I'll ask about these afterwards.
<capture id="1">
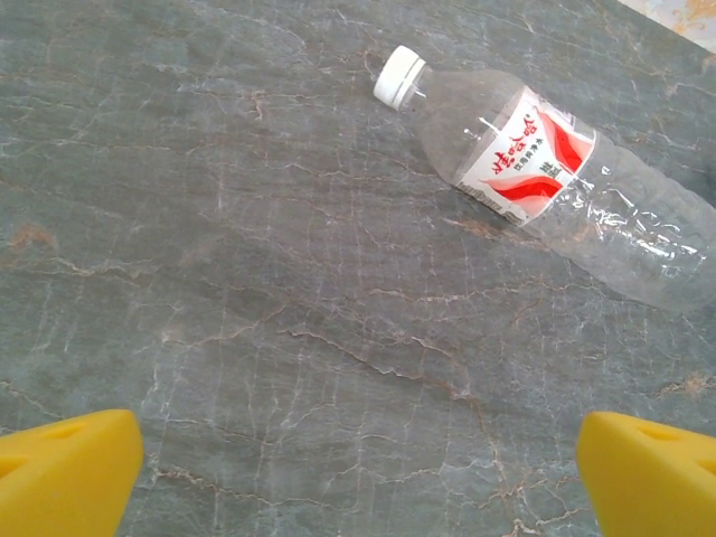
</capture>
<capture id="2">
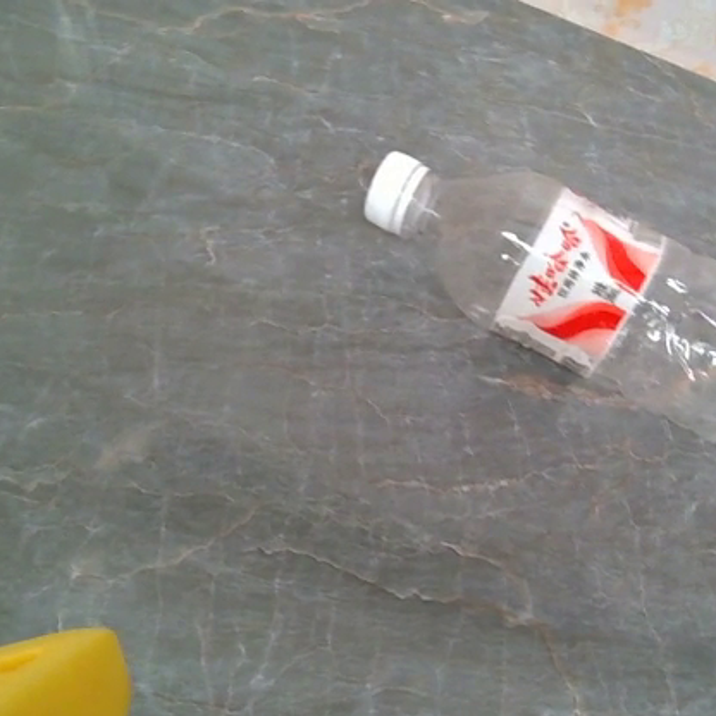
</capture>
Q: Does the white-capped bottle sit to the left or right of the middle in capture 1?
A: right
